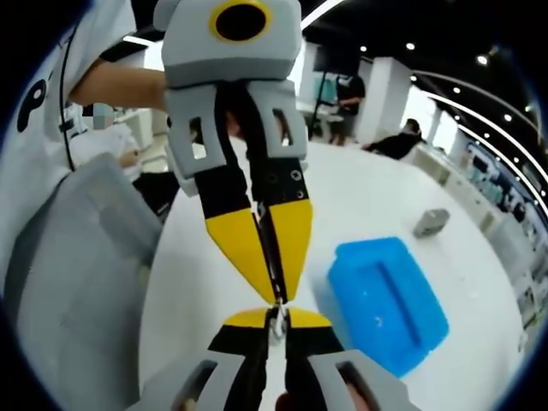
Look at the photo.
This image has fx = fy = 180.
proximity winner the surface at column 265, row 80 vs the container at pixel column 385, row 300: The surface at column 265, row 80.
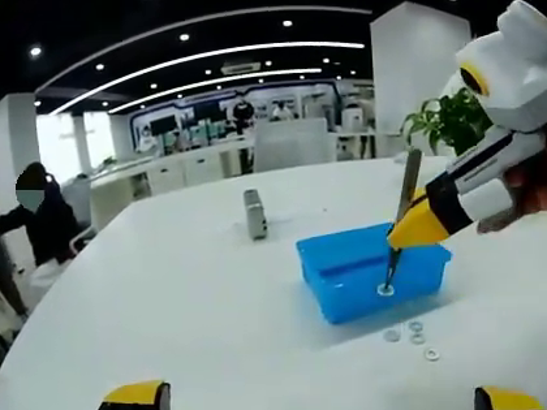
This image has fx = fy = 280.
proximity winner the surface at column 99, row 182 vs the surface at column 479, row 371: The surface at column 479, row 371.
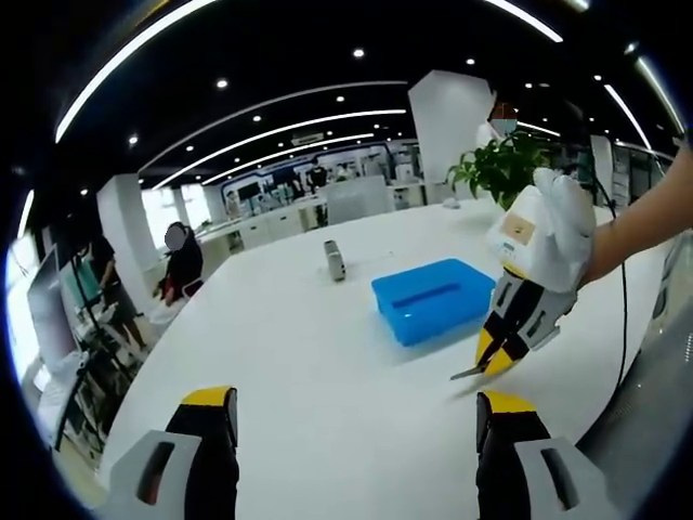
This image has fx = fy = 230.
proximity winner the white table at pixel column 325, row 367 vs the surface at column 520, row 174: The white table at pixel column 325, row 367.
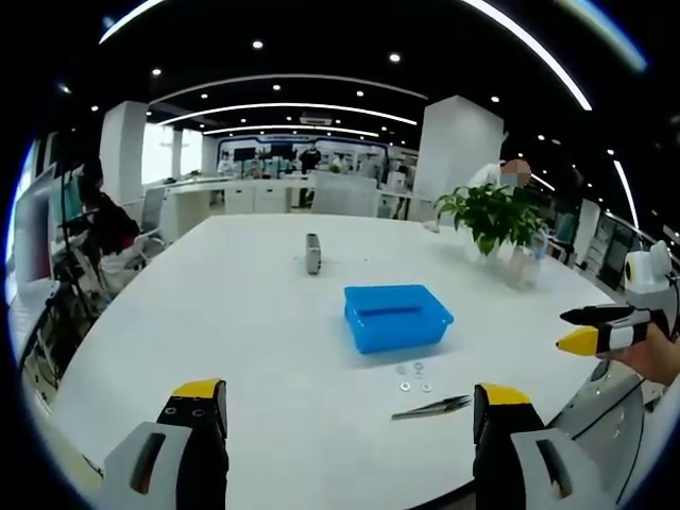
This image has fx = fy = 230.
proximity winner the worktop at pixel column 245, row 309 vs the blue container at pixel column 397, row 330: The blue container.
